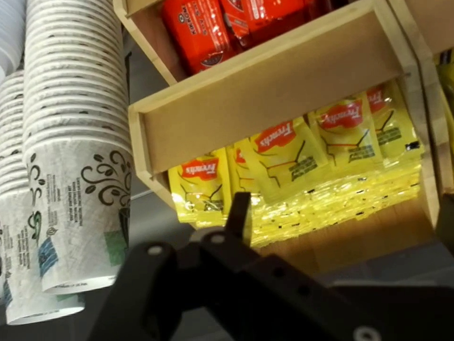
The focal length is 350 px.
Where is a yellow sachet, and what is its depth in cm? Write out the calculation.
Pixel: (201, 191)
Edges: (171, 193), (230, 185)
Span in the image = √((230 - 171)² + (193 - 185)²) = 60 px
Physical span ≈ 3.9 cm
Distance from the camera = focal length × physical span / span in the image = 350 × 3.9 / 60 = 22.8 cm
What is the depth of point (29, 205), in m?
0.32
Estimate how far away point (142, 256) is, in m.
0.10
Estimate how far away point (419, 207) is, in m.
0.30
